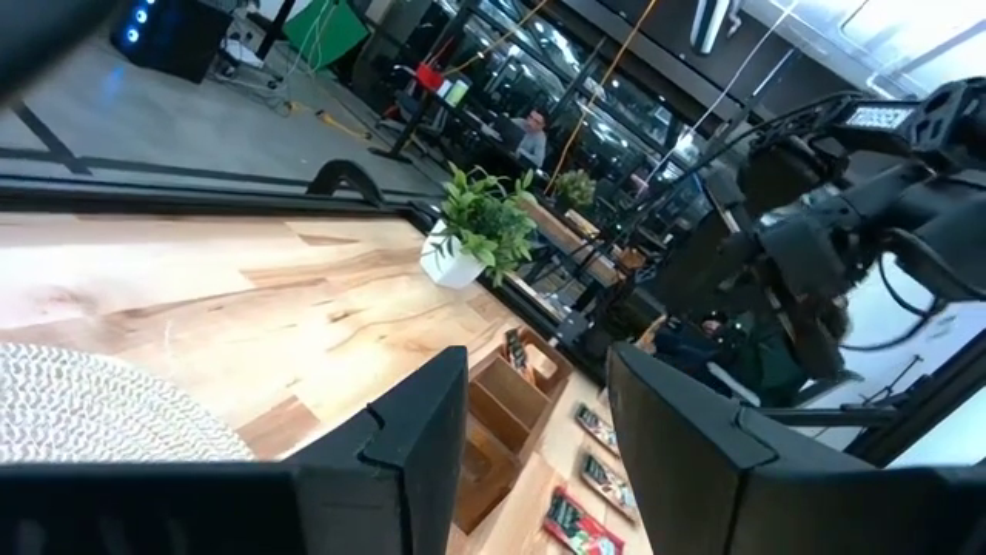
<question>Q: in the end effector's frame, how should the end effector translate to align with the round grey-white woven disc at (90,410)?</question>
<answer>20.1 centimetres left and 8.1 centimetres down.</answer>
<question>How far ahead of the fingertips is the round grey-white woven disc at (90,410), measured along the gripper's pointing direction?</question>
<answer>10.1 centimetres.</answer>
